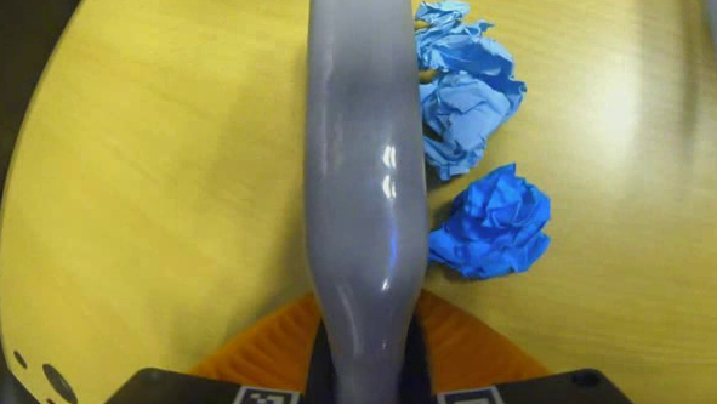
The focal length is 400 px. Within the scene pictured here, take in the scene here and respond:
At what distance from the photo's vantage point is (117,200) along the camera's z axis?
7.46 inches

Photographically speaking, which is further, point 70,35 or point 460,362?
point 70,35

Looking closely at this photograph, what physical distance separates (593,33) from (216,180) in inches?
7.20

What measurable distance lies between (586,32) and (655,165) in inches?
2.73

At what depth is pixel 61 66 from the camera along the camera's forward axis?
209mm

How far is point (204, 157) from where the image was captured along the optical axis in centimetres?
17.3

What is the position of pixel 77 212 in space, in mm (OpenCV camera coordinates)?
(-177, 19, 201)

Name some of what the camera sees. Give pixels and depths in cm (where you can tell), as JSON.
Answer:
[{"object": "yellow desktop", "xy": [178, 137], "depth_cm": 17.7}, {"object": "small grey broom", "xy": [360, 160]}]

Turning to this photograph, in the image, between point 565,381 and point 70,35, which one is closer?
point 565,381

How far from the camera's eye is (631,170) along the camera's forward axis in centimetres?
12.4

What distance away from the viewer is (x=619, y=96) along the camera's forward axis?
4.85 inches

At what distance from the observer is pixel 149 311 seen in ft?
0.603

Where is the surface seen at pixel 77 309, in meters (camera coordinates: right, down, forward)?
(-0.187, 0.097, 0.205)

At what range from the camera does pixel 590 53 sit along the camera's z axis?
0.413ft

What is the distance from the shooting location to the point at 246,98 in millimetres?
168

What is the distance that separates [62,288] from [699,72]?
38.8 cm

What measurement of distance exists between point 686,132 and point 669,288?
0.073m

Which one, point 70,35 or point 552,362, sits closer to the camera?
point 552,362
